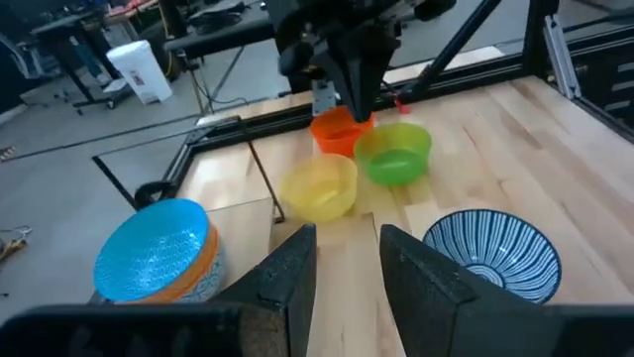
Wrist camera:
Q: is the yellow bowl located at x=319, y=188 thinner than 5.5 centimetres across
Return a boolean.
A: False
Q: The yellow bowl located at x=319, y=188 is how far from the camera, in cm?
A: 53.0 centimetres
